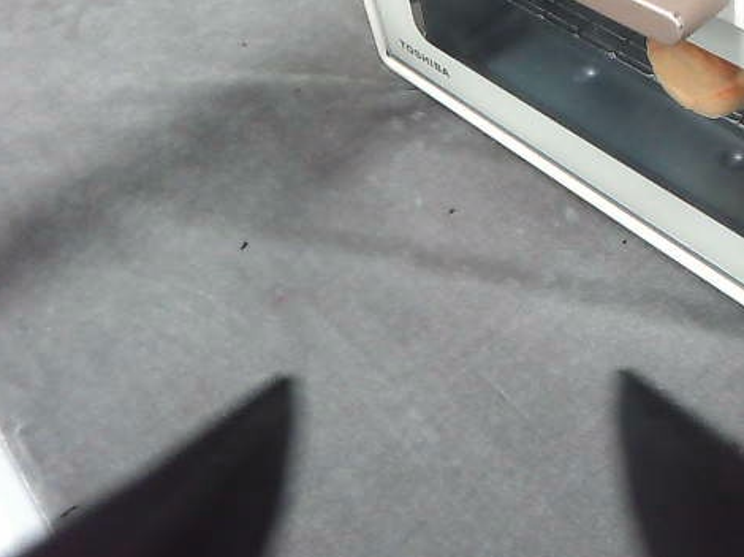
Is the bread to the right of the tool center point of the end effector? Yes
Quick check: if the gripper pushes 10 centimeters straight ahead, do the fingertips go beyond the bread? No
